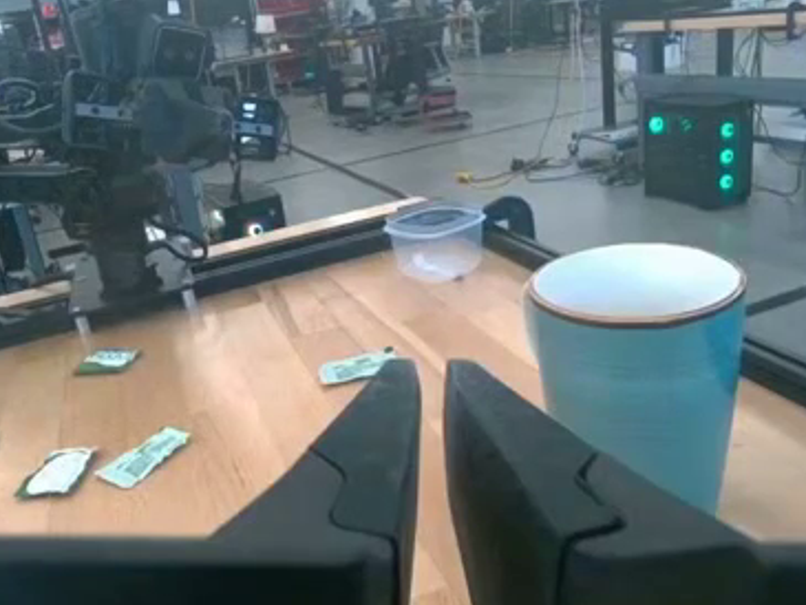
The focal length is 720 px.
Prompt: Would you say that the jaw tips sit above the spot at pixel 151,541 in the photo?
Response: Yes.

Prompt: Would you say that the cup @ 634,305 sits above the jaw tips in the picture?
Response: Yes.

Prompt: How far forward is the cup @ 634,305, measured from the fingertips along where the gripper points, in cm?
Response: Approximately 18.8 centimetres.

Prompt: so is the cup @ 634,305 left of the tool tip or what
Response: No.

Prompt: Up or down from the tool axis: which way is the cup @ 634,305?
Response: Down.

